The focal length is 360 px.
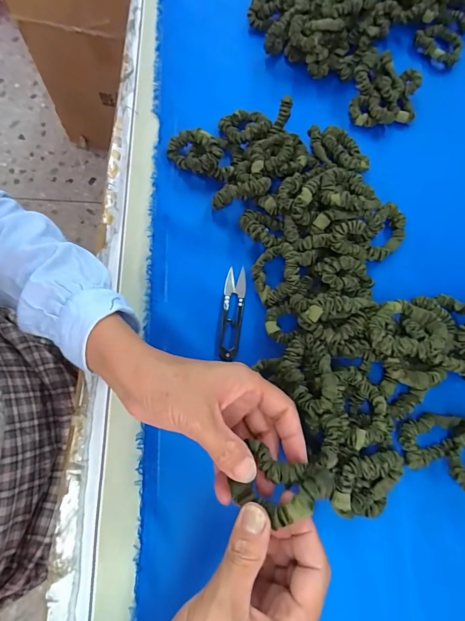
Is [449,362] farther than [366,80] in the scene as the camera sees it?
No

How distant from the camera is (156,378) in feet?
0.826

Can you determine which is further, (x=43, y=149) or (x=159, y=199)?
(x=43, y=149)

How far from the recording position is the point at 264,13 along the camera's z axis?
1.629 ft

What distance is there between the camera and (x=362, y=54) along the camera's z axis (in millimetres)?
474

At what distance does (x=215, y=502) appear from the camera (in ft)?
1.141

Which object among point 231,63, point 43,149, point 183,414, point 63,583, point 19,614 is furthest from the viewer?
point 43,149

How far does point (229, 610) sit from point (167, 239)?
325 millimetres

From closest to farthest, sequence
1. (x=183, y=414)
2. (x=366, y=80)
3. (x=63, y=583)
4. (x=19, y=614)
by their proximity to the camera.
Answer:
(x=183, y=414), (x=63, y=583), (x=366, y=80), (x=19, y=614)

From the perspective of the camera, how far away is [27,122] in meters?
1.245

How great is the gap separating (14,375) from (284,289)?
302 mm

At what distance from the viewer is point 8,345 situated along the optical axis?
0.404 metres

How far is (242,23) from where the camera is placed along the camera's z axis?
512mm

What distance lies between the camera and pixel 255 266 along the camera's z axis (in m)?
0.396

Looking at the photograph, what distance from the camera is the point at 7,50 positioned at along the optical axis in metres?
1.303

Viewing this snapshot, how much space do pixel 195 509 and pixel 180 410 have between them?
0.157 meters

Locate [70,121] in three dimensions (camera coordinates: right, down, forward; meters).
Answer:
(-0.512, -0.599, 1.146)

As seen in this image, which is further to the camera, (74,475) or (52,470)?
(52,470)

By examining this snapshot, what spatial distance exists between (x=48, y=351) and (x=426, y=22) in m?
0.673

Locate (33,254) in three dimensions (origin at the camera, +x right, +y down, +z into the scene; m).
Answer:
(-0.167, -0.047, 0.302)

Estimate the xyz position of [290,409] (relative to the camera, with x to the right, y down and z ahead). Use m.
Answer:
(0.044, 0.075, 0.275)

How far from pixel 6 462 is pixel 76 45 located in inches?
38.81

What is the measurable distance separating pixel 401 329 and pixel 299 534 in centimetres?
20.3
